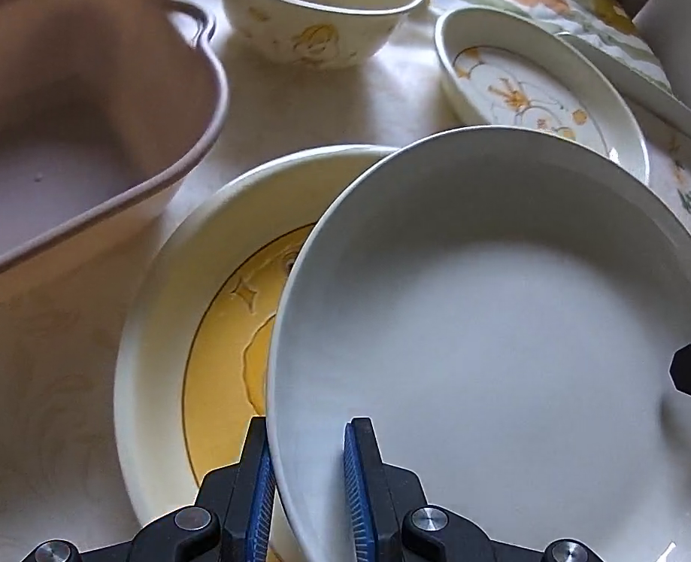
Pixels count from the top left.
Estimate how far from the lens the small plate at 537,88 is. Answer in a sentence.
It's about 30.2 centimeters away.

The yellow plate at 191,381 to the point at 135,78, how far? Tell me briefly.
Somewhere around 13.6 centimeters.

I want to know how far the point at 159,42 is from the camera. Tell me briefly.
Approximately 16.1 centimeters.

